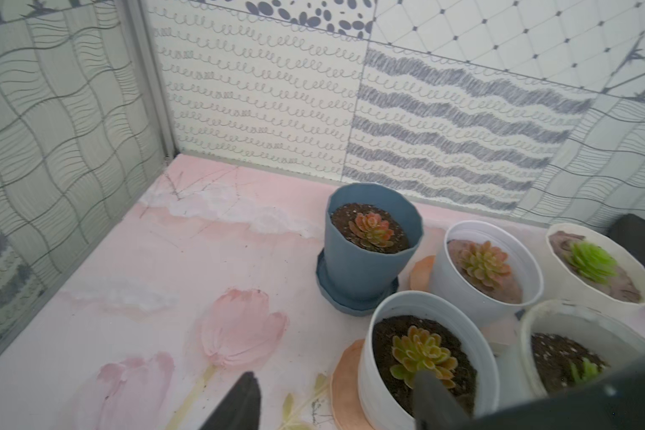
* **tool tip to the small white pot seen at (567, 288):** 42.1 cm
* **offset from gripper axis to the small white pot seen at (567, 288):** right by 31.0 cm, then down by 15.2 cm
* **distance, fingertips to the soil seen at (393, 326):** 23.9 cm
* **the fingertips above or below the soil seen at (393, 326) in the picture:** below
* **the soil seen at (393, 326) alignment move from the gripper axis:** right by 6.4 cm, then down by 15.0 cm
